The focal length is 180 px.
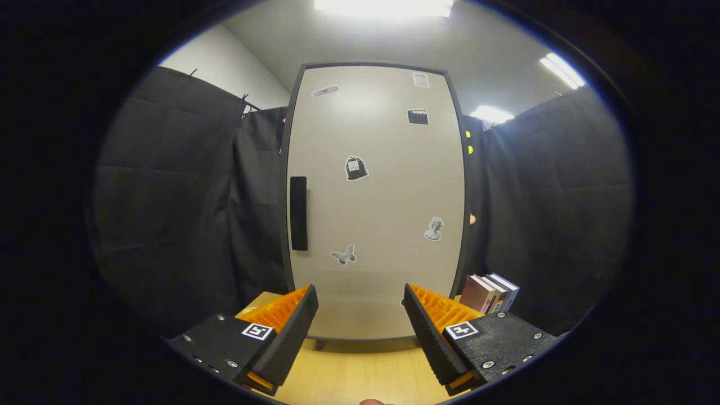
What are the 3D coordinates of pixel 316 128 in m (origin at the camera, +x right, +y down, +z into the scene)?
(-0.096, -0.184, 0.323)

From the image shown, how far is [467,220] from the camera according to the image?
339 mm

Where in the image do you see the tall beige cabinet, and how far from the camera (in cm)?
(376, 197), 33.5 cm

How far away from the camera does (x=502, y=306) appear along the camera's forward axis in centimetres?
36.0

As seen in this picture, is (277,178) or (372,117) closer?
(372,117)

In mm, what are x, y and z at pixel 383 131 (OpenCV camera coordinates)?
(36, -173, 326)

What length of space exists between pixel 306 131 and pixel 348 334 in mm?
547

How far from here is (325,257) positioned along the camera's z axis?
13.48 inches

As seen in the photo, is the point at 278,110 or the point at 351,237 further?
the point at 278,110

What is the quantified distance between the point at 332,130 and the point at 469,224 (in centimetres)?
35.3

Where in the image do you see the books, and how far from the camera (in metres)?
(489, 292), 0.392 metres

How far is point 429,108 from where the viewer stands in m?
0.322

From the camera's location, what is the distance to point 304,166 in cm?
32.8

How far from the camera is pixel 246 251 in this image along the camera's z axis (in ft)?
3.383

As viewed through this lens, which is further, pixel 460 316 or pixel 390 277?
pixel 390 277

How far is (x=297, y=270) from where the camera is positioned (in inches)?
13.52

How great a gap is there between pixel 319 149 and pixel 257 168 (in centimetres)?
96.8

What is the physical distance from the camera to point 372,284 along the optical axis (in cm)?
34.8

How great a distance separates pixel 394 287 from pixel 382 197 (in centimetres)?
21.4

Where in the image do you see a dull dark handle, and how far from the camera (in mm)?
[300,212], 324 mm

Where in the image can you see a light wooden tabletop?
(360, 373)
